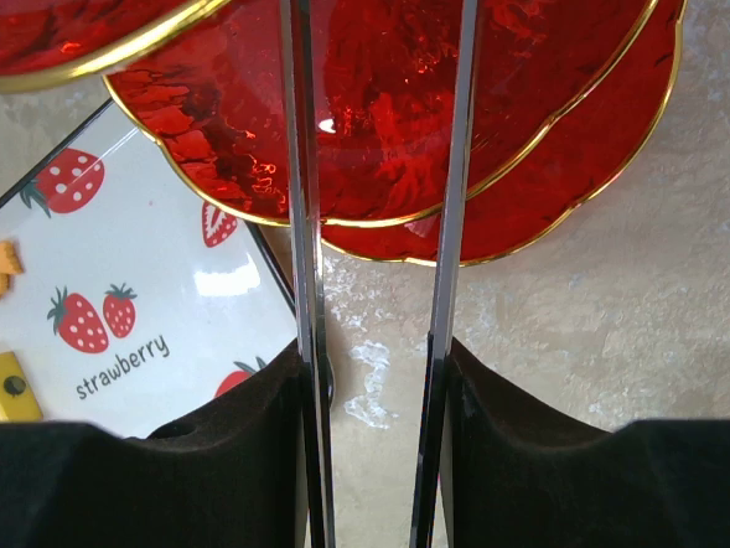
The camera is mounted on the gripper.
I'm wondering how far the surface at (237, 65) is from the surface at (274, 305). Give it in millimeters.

about 173 mm

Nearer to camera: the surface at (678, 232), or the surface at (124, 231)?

the surface at (678, 232)

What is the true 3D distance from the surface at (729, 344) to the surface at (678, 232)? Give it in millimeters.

about 65 mm

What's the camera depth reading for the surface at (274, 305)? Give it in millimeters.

about 332 mm

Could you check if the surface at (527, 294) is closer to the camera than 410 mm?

yes

